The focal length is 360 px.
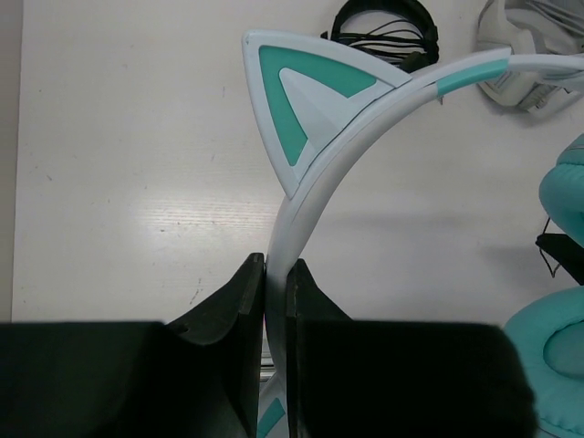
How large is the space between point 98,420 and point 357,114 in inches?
4.15

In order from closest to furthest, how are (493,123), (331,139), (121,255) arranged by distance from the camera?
(331,139), (121,255), (493,123)

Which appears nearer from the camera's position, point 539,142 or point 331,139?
point 331,139

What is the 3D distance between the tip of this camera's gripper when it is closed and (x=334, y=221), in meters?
0.397

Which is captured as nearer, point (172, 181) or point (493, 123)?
point (172, 181)

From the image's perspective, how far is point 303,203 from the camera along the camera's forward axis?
0.122 m

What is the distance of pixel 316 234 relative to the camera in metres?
0.537

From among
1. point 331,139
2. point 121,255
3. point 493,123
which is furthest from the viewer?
point 493,123

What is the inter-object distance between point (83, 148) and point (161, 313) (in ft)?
0.882

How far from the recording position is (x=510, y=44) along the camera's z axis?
0.485m

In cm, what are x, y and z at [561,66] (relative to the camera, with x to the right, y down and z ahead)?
(9.4, -5.5, 12.4)

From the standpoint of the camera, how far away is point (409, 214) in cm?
54.7

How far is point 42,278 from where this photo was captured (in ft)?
1.672

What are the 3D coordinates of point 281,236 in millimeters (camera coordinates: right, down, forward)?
(-4, 5, 128)

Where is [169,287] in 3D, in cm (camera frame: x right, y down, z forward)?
(-17.8, 9.5, 52.0)

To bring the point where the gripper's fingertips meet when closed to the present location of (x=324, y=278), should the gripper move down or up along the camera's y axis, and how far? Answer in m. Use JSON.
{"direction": "down", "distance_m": 0.067}

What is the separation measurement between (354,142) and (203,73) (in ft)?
1.630

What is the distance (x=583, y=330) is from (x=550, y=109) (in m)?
0.461

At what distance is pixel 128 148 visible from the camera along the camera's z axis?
20.82 inches

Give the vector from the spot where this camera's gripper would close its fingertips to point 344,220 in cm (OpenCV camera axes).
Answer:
(8.5, -2.0, 39.1)

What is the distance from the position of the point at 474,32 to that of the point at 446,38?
0.049 m

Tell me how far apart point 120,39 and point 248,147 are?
0.838 ft

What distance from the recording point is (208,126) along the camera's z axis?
1.764ft

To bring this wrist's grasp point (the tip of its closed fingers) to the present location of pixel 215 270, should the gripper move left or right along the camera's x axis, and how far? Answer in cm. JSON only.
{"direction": "left", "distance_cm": 10.5}

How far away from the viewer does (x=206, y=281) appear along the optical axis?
523mm

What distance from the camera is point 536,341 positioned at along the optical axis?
164mm

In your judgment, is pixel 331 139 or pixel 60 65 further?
pixel 60 65
